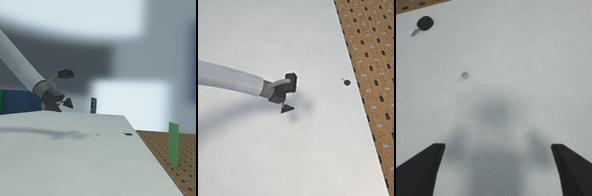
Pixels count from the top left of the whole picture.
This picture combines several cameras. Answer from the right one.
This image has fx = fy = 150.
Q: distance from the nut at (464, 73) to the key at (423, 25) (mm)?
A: It's about 127 millimetres.
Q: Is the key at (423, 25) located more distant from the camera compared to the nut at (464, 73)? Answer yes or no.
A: Yes.
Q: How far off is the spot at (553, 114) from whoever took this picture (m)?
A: The spot at (553, 114) sits about 0.198 metres away.
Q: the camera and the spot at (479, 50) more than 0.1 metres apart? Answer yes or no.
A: Yes.
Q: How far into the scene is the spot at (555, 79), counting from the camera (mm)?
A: Approximately 212 millimetres.
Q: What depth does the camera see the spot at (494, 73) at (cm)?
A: The spot at (494, 73) sits about 22.9 centimetres away.
